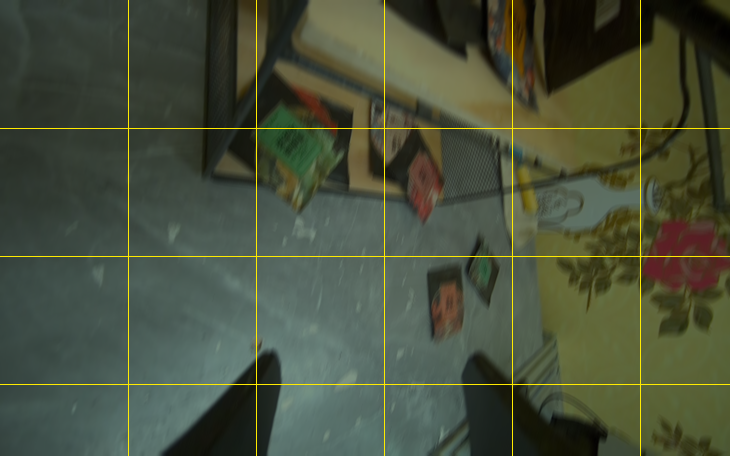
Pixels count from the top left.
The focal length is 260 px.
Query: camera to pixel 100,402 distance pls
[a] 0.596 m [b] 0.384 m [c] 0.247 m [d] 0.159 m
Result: d
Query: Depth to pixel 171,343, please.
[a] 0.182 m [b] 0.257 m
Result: a
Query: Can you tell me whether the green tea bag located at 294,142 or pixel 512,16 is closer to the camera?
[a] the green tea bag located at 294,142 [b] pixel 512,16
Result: b
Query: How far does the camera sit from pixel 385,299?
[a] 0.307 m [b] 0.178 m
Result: a
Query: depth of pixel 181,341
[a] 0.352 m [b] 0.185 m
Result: b
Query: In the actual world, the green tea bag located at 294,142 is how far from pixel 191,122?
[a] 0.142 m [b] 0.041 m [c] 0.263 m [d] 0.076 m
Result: d
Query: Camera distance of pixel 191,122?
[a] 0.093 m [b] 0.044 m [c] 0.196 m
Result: c
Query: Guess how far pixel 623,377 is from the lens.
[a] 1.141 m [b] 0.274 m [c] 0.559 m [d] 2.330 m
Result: c
